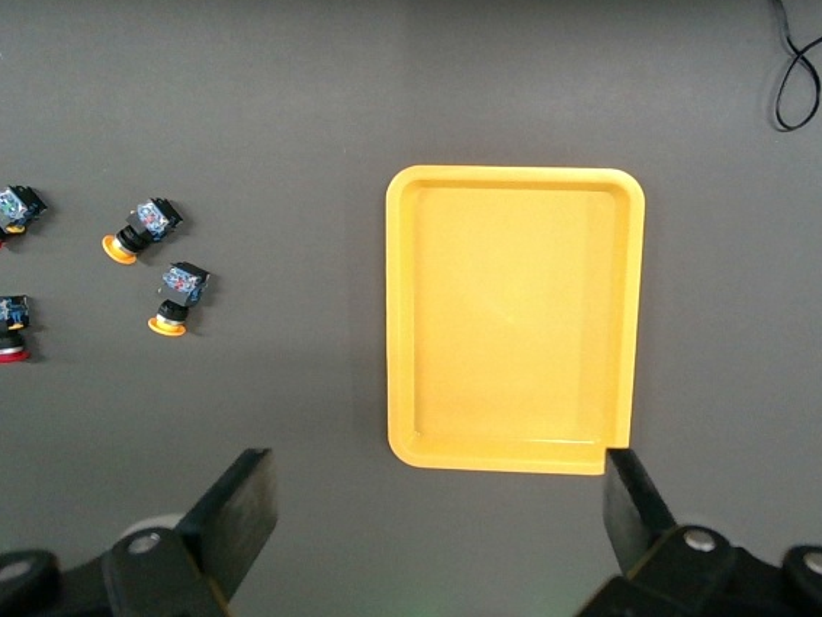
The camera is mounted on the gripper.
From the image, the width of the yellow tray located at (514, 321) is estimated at 0.27 meters.
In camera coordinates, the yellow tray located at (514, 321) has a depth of 0.63 meters.
